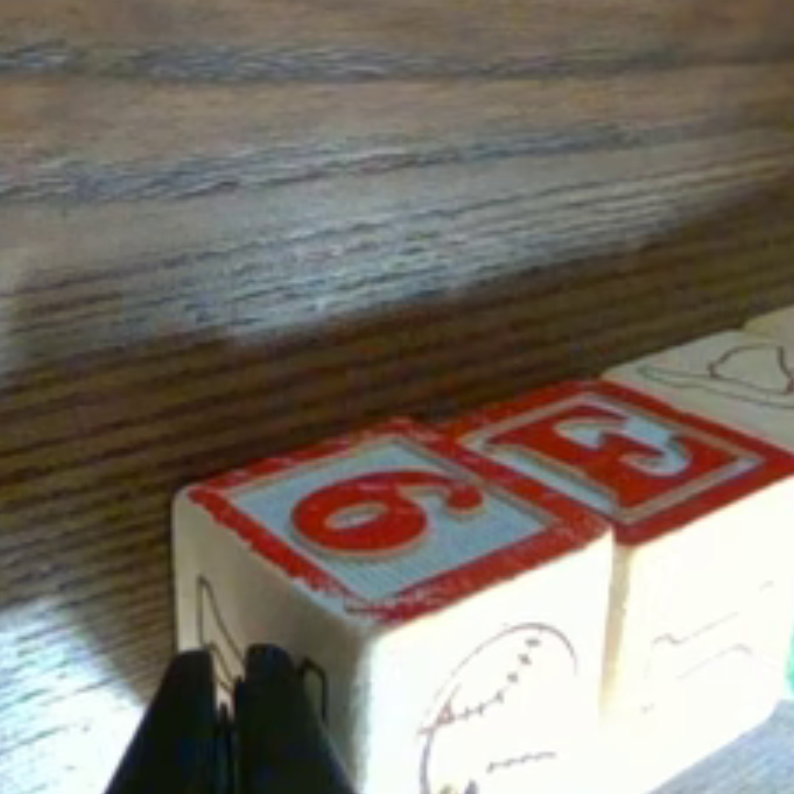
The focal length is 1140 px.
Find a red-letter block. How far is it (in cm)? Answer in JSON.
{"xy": [383, 554], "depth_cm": 9.7}
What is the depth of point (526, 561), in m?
0.096
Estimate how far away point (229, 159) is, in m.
0.103
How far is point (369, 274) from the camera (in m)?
0.116
